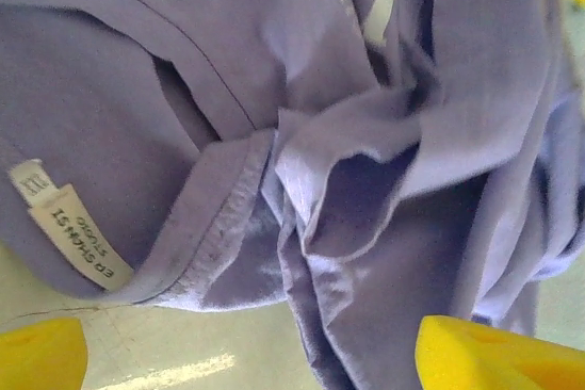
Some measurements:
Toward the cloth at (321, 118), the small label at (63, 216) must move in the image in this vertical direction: up.
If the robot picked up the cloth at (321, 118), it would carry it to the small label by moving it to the left in the frame.
